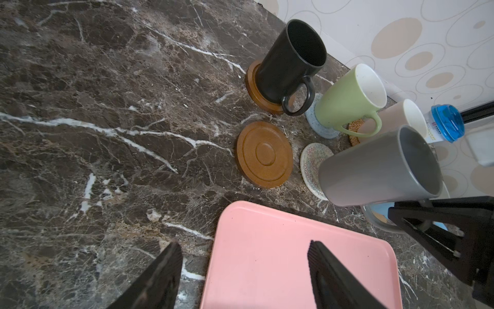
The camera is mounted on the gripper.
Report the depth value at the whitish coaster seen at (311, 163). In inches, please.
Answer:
about 13.1 inches
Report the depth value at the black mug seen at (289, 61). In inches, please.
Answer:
about 10.0 inches
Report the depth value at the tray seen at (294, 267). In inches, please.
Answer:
about 10.4 inches
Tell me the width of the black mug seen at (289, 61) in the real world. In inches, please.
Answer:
about 3.8 inches
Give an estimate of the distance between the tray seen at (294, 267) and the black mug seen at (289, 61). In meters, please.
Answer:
about 0.290 meters
